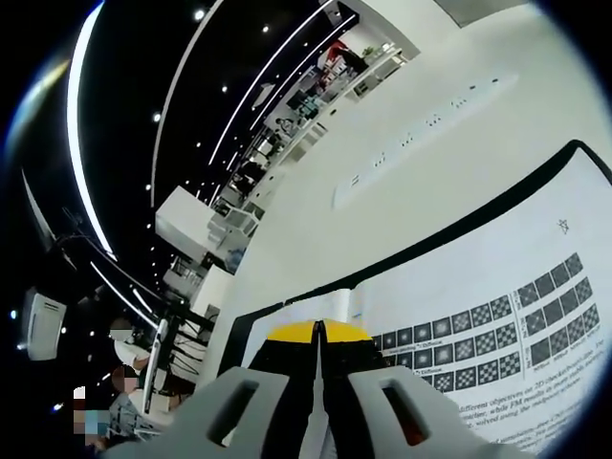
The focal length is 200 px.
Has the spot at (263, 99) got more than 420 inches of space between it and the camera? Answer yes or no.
no
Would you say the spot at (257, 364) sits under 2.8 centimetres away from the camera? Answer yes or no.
no
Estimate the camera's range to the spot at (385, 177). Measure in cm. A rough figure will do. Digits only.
20
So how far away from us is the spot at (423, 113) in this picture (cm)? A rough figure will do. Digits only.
20
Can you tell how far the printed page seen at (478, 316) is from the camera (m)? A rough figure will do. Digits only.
0.05
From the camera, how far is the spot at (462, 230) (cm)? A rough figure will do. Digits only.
9
